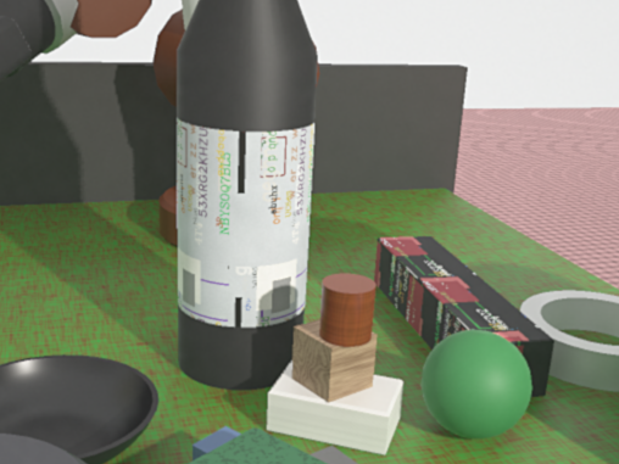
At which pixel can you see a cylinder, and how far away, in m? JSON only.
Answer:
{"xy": [346, 309], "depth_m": 0.407}

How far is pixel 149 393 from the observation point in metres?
0.42

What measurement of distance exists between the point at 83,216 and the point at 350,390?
0.43 metres

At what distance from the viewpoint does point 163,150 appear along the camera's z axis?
823 millimetres

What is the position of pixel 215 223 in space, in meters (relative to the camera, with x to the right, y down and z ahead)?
(-0.051, -0.005, 0.449)

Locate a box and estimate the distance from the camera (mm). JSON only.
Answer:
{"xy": [455, 301], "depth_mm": 524}

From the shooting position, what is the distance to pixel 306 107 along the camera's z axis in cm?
44.7

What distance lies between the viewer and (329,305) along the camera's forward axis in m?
0.41

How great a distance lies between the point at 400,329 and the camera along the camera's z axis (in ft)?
1.87

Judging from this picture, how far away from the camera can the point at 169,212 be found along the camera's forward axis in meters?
0.69

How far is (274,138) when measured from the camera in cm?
43.6

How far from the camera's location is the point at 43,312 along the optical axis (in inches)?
22.27

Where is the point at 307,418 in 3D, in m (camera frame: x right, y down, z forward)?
(-0.001, 0.096, 0.427)

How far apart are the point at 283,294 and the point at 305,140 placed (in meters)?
0.09
